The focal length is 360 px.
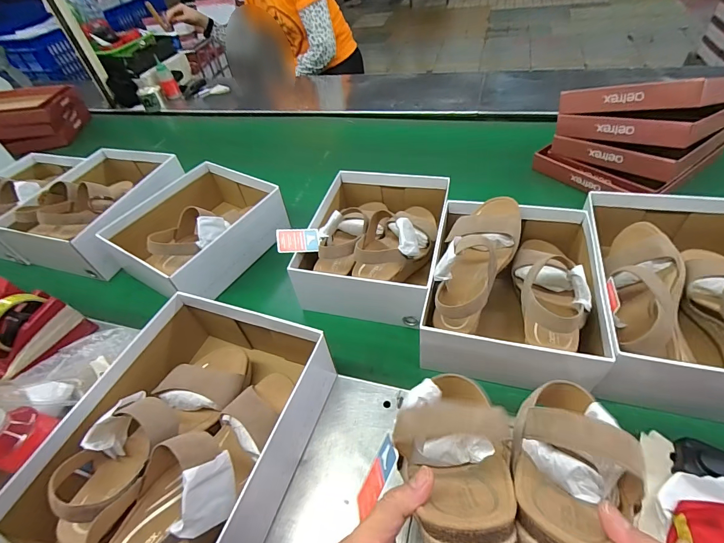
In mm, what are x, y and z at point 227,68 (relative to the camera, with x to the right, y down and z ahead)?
(-847, -1273, 2285)

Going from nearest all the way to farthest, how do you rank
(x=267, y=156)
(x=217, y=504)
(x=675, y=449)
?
(x=217, y=504) → (x=675, y=449) → (x=267, y=156)

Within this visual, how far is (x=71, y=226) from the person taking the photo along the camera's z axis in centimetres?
74.2

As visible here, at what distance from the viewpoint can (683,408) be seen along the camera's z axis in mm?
523

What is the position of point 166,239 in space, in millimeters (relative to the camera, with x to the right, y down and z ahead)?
(-327, -53, 607)

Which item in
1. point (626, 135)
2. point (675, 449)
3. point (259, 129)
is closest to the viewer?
point (675, 449)

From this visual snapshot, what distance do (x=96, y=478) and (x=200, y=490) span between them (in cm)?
14.9

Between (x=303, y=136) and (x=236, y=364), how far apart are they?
2.375ft

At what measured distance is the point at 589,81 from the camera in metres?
1.085

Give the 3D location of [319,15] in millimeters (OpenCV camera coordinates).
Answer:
(-151, -905, 1287)

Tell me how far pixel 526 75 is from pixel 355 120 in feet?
1.885

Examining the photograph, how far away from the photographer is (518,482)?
0.769 ft

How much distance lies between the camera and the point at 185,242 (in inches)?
25.26

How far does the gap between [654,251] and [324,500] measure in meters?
0.539

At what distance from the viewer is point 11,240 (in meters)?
0.752

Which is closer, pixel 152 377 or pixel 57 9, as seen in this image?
pixel 152 377

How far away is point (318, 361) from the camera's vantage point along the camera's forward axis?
0.440 metres

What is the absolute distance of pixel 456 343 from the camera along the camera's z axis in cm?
50.6

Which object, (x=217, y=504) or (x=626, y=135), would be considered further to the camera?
(x=626, y=135)

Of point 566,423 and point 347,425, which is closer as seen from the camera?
point 566,423

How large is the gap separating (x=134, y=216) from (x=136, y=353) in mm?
359

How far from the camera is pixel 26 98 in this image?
55.02 inches

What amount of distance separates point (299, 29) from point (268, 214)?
1.055 meters
